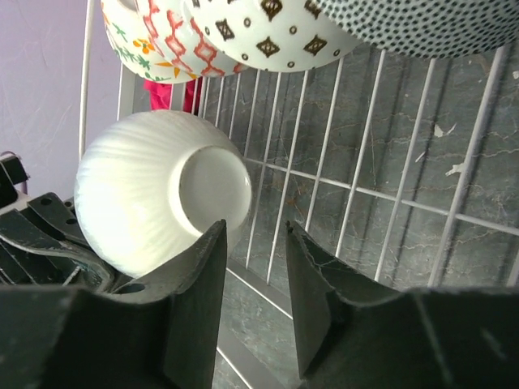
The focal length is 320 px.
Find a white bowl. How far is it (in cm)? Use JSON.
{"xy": [163, 174], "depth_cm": 17.6}
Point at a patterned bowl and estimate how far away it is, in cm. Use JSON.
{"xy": [126, 34], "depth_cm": 24.6}
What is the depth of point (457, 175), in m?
0.17
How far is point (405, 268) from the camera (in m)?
0.20
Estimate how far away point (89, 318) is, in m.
0.04
